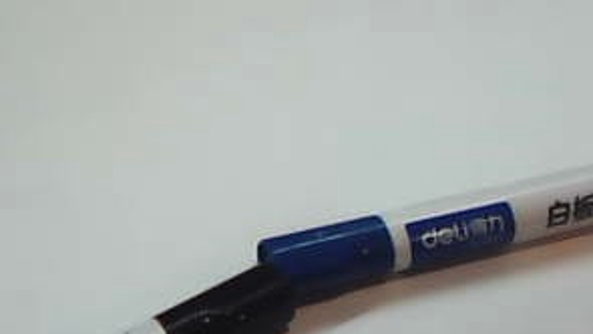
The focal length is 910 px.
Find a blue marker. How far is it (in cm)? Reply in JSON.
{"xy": [340, 258], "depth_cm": 21.6}
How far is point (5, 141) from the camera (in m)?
0.264
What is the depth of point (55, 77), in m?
0.285
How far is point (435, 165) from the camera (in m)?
0.257
